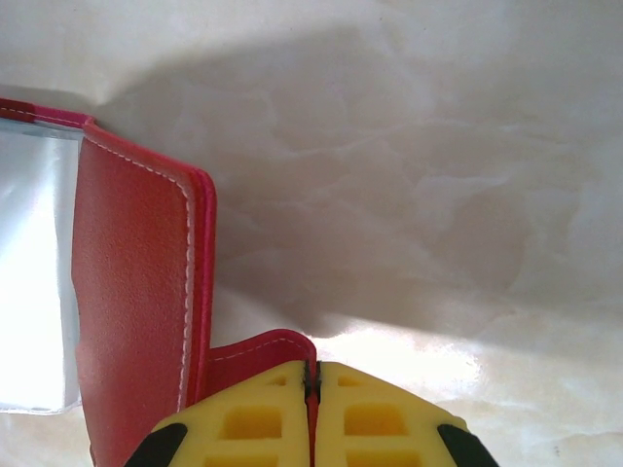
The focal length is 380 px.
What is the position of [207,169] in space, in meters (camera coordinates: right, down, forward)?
(-0.030, -0.020, 0.110)

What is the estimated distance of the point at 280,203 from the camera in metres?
0.108

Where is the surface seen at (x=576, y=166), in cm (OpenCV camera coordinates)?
(6.2, -1.7, 8.9)

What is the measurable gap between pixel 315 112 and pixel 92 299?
0.083m

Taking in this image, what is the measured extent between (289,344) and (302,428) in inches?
1.95

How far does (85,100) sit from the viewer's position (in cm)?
11.4

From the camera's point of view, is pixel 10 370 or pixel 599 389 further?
pixel 10 370

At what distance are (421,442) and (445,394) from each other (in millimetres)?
59

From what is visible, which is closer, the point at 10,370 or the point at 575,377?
the point at 575,377

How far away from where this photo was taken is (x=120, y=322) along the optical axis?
105 mm

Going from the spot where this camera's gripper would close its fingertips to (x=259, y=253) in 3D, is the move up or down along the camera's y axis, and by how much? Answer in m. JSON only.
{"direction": "up", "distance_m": 0.031}

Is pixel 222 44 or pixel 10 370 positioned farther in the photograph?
pixel 10 370

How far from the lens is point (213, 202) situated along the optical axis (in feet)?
0.300

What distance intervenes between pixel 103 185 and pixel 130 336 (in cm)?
4.1

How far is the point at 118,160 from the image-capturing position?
0.323 feet

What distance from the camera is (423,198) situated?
0.098 m

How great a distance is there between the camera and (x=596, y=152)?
3.42 inches

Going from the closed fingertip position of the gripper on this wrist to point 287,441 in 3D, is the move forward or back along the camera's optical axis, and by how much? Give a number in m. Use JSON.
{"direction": "back", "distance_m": 0.034}

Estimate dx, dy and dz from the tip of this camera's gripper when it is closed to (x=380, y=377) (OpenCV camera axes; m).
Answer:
(0.020, 0.006, 0.021)

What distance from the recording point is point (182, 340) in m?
0.094

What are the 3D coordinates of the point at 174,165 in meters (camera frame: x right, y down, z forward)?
(-0.033, -0.017, 0.091)

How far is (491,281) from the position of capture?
0.100 meters

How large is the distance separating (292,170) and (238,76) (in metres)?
0.029

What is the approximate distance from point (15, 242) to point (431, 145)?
12.0 cm

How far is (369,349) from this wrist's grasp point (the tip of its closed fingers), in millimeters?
26
